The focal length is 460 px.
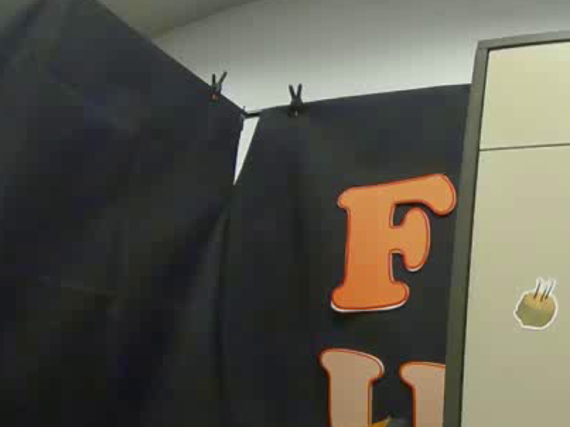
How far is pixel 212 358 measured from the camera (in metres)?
0.98

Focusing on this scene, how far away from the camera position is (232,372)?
38.29 inches

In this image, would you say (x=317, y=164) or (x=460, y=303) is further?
(x=317, y=164)

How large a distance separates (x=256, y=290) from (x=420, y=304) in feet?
1.28

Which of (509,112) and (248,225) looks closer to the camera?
(509,112)

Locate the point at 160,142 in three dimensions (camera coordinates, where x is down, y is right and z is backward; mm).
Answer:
(-193, -335, -1128)

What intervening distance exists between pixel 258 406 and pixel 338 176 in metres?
0.65

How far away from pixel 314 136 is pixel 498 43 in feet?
2.52

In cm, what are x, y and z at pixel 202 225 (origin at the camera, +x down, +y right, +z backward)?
(3.2, -21.0, -112.6)

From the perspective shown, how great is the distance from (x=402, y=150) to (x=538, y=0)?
3.652 feet

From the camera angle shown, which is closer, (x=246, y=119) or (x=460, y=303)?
(x=460, y=303)

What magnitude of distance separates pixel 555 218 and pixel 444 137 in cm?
67.5

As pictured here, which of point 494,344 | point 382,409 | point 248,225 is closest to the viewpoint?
point 494,344

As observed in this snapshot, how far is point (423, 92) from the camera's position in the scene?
111.8 centimetres

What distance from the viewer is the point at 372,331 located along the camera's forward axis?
90.0 cm

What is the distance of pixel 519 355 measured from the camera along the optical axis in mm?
349

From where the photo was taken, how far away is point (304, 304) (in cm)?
103.0

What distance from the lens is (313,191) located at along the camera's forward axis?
1145 mm

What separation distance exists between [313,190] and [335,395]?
1.820 ft

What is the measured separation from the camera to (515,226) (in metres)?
0.39

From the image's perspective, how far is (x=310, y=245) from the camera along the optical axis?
1078 mm

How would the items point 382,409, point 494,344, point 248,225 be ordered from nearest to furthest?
point 494,344 → point 382,409 → point 248,225

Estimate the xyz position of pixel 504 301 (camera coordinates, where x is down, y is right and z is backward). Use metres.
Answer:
(0.096, 0.199, -0.376)
